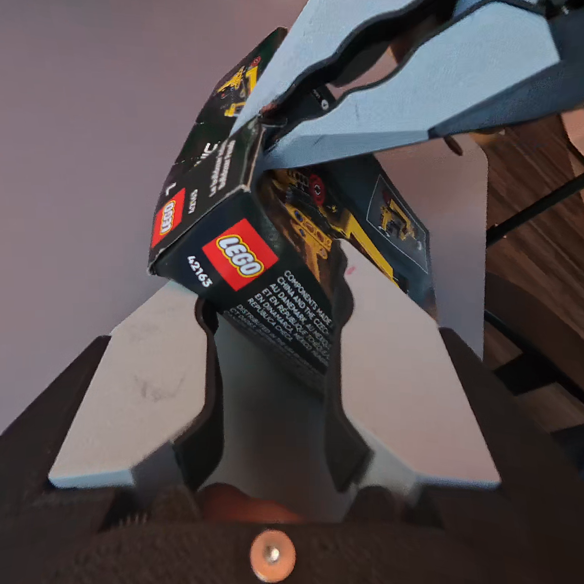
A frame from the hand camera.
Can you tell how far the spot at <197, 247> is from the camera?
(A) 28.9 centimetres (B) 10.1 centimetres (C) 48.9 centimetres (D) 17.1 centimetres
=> (B) 10.1 centimetres
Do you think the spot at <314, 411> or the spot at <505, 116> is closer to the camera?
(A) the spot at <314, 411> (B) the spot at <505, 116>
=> (B) the spot at <505, 116>
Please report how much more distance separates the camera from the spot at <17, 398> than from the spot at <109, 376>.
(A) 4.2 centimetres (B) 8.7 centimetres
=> (A) 4.2 centimetres
